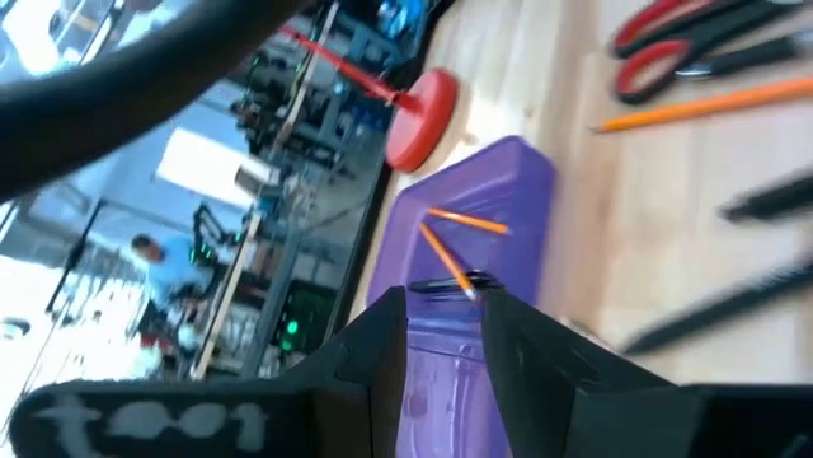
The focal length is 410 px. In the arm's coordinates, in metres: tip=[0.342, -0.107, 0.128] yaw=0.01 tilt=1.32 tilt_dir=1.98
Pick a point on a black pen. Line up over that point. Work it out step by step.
Black pen: at (752, 297)
Where the gripper would land: (727, 411)
Gap right in the image ≈ 0.032 m
Gap up in the image ≈ 0.034 m
Image right, in the arm's axes = (cos(yaw), sin(yaw)) = (cos(0.01), sin(0.01)) = (1.000, 0.010)
Image up, in the arm's axes = (-sin(yaw), cos(yaw)) = (-0.010, 1.000)
Move = gap right · image right + gap up · image up = 0.032 · (1.000, 0.010) + 0.034 · (-0.010, 1.000) = (0.032, 0.034) m
Target = tip + move = (0.342, -0.107) + (0.032, 0.034) = (0.374, -0.073) m
Distance to move = √(0.032² + 0.034²) = 0.047 m
Lined up before moving (within 0.02 m)? 0.047 ≥ 0.02, so no
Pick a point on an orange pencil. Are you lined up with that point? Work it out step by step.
Orange pencil: at (775, 93)
Where the gripper would land: (727, 411)
Gap right in the image ≈ 0.087 m
Gap up in the image ≈ 0.114 m
Image right, in the arm's axes = (cos(yaw), sin(yaw)) = (cos(0.01), sin(0.01)) = (1.000, 0.010)
Image up, in the arm's axes = (-sin(yaw), cos(yaw)) = (-0.010, 1.000)
Move = gap right · image right + gap up · image up = 0.087 · (1.000, 0.010) + 0.114 · (-0.010, 1.000) = (0.086, 0.115) m
Target = tip + move = (0.342, -0.107) + (0.086, 0.115) = (0.428, 0.008) m
Distance to move = √(0.086² + 0.115²) = 0.144 m
Lined up (within 0.02 m)? 0.144 ≥ 0.02, so no
